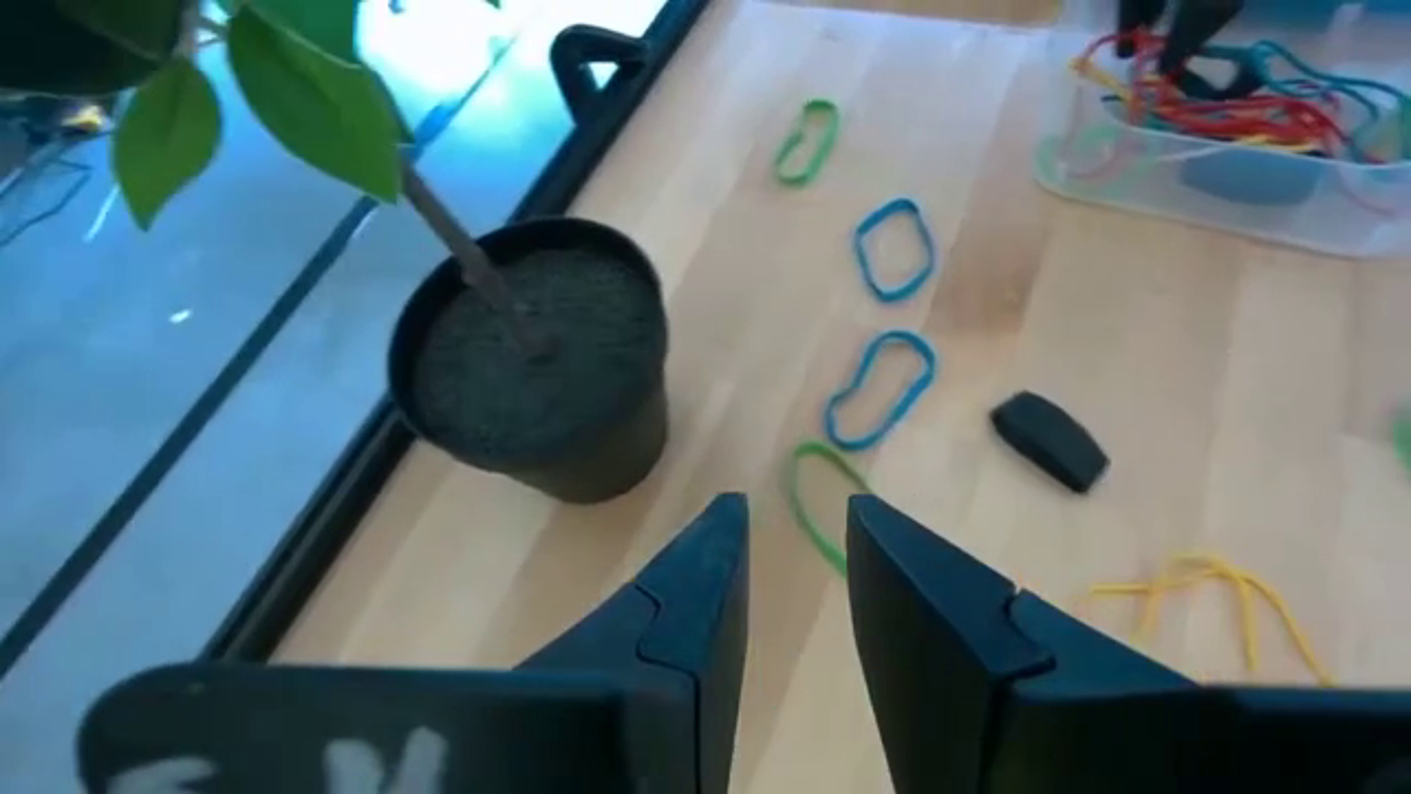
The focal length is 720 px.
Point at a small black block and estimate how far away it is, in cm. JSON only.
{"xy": [1037, 426], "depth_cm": 32.3}
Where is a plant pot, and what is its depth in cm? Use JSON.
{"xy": [552, 420], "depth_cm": 29.0}
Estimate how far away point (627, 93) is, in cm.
50.4
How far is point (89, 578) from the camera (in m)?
1.342
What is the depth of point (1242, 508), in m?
0.305
